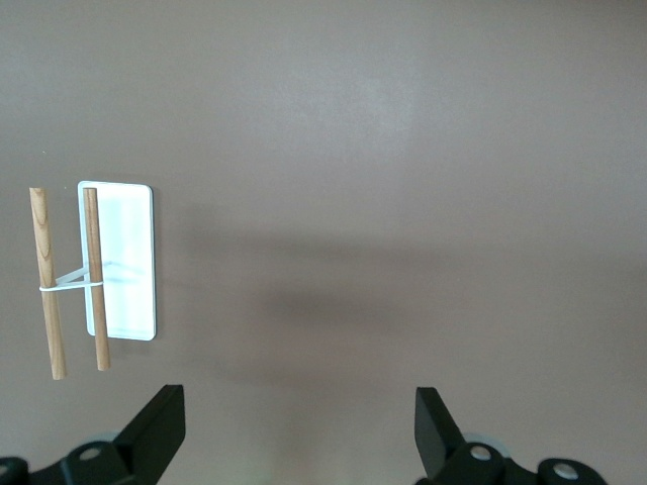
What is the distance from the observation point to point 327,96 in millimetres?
518

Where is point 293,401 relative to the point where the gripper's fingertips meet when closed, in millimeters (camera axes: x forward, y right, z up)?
(459, -42, -185)

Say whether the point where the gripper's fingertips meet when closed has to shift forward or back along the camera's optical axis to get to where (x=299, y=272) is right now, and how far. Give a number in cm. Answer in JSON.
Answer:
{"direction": "forward", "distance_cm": 41.0}

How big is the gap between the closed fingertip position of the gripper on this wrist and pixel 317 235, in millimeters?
404

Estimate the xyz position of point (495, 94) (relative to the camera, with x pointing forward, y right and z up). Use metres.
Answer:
(0.508, 0.221, 0.199)

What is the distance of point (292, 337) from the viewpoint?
599 mm

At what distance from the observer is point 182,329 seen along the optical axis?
605 millimetres

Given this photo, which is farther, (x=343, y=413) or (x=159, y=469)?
(x=343, y=413)

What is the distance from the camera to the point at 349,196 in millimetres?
547

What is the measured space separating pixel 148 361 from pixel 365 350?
34.5 centimetres

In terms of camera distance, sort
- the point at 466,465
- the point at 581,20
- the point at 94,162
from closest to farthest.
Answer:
the point at 466,465 < the point at 581,20 < the point at 94,162

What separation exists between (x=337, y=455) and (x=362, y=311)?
25.7 cm

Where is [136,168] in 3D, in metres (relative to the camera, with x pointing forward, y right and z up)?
(0.552, -0.269, 0.112)

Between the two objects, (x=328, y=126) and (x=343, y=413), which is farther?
(x=343, y=413)

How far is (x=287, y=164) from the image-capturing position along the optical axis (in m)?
0.541

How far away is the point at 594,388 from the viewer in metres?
0.592

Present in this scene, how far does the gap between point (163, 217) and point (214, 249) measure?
0.087 meters

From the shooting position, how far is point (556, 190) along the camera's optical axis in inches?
20.89

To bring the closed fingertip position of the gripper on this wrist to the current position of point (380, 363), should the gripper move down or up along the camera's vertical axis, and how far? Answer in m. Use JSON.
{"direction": "down", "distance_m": 0.117}

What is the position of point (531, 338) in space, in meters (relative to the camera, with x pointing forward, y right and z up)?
(0.580, 0.305, -0.137)

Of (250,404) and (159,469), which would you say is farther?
(250,404)

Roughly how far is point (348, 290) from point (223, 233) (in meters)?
0.199

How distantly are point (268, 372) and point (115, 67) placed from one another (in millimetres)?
488

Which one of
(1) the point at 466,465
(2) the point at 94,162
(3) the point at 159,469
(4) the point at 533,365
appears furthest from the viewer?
(4) the point at 533,365

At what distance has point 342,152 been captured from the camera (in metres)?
0.534

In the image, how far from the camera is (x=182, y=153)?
1.785ft

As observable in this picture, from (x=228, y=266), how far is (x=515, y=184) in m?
0.419
